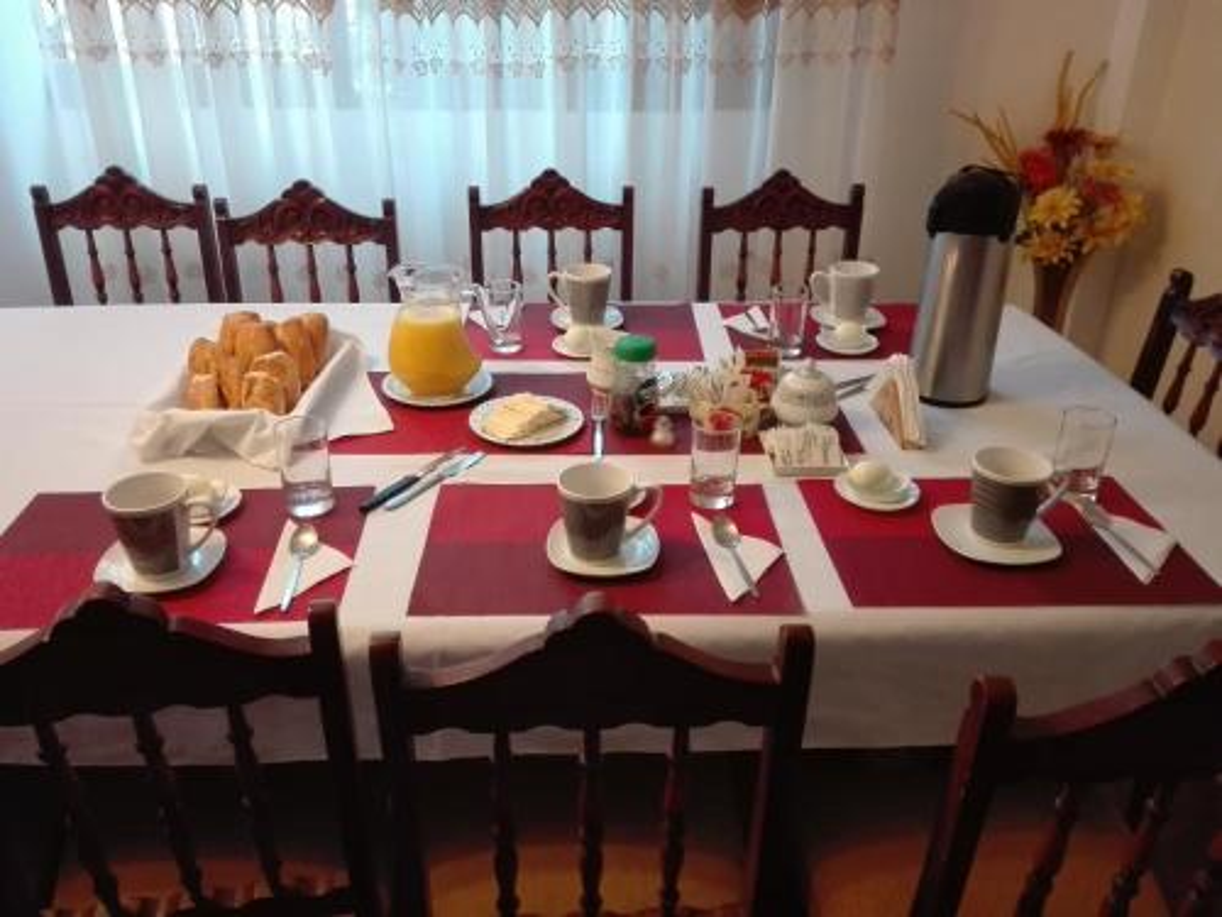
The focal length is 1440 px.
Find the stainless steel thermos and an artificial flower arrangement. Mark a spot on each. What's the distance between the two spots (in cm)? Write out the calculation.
Stainless steel thermos: pixel (964, 284), depth: about 203.9 cm
Artificial flower arrangement: pixel (1066, 184), depth: about 317.6 cm
Difference across the image: about 61.8 cm
Depth difference = 317.6 - 203.9 = 113.7 cm
Distance = sqrt(difference across the image^2 + depth difference^2) = sqrt(61.8^2 + 113.7^2) = 129.4 cm
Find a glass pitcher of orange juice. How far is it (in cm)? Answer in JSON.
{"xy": [431, 331], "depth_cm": 206.1}
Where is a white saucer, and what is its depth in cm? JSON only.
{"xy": [169, 580], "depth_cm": 167.9}
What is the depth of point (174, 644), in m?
1.38
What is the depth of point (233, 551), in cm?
174.5
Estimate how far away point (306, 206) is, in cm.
264.3
